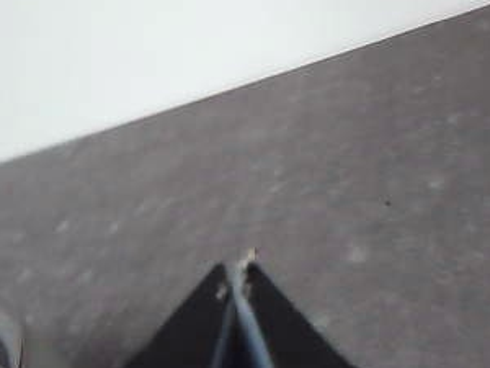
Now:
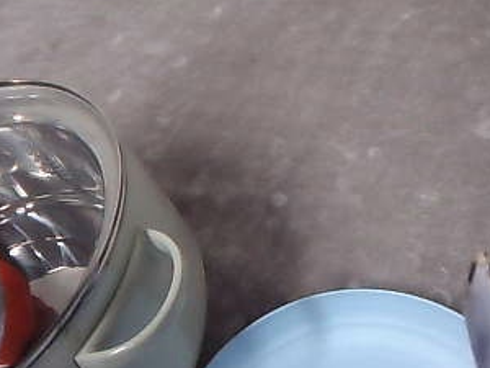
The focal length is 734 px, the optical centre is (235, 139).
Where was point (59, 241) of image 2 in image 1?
out of view
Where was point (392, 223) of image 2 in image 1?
hidden
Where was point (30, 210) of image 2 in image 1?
out of view
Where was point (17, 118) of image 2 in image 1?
out of view
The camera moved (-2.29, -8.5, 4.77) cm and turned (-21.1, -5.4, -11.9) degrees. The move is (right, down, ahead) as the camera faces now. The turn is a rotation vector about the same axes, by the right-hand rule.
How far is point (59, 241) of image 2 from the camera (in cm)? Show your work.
Match in image 1: out of view, so can't triangulate
Estimated depth ~ 51.3 cm
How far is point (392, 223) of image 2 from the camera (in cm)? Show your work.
Match in image 1: hidden, so can't triangulate
Estimated depth ~ 46.7 cm
